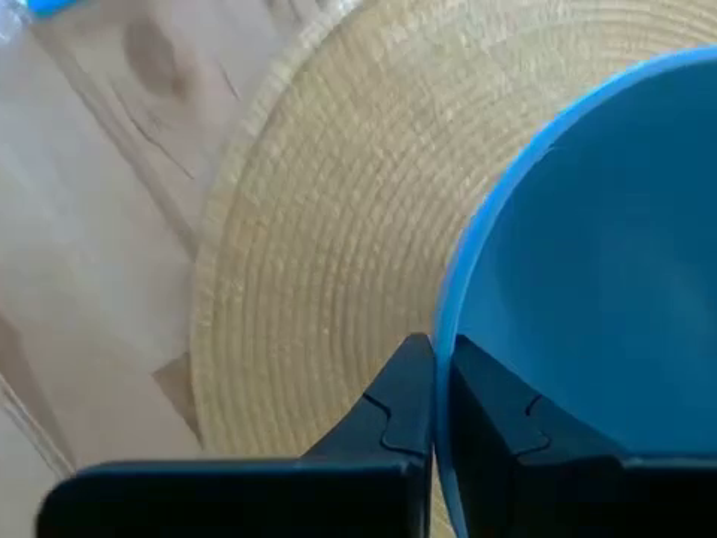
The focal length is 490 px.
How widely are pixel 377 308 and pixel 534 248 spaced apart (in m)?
0.091

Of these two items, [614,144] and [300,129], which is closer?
[614,144]

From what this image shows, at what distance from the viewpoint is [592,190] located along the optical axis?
123mm

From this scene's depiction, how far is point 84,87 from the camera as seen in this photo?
18.9 centimetres

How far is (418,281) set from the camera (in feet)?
0.682

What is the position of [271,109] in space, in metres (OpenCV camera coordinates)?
(-0.034, -0.063, 0.196)

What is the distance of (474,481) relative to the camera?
75 millimetres

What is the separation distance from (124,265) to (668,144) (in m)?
0.188

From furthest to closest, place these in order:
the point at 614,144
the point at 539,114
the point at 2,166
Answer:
the point at 539,114
the point at 2,166
the point at 614,144

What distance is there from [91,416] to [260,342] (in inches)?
2.77

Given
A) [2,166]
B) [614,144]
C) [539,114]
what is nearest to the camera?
[614,144]

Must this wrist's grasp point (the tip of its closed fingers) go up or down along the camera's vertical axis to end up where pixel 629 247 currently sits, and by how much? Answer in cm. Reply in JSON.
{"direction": "up", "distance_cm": 2.5}

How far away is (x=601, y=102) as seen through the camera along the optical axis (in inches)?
3.94

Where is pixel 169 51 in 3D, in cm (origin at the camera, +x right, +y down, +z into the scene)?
(-7.2, -8.3, 19.2)

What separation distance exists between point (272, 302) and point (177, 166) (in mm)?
65

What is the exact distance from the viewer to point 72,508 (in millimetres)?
37

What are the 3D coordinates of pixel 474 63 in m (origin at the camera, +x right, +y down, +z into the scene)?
(0.050, -0.088, 0.203)

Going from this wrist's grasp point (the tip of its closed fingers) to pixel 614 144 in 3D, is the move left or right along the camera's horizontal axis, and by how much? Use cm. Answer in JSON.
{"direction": "right", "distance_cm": 4.4}

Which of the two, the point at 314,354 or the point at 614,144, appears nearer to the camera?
the point at 614,144

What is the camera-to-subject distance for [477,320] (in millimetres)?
125

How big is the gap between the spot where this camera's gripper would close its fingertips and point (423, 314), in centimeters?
10.2

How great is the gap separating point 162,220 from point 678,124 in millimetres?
176

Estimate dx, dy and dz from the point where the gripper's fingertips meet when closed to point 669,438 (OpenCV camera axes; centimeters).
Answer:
(7.1, 3.0, 2.5)

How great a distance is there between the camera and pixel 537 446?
0.059 meters

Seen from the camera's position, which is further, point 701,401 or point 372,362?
point 372,362

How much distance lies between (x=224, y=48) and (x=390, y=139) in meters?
0.074

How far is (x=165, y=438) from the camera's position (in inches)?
7.94
